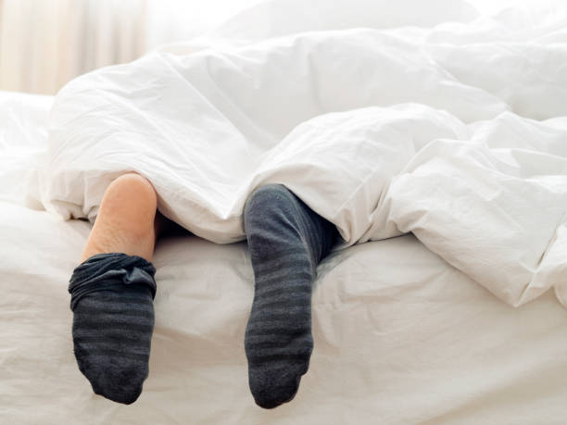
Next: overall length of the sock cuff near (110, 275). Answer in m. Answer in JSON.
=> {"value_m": 0.097}
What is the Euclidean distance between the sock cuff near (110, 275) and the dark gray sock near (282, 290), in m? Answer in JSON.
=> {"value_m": 0.192}
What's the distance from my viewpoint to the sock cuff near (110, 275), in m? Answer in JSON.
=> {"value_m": 1.010}
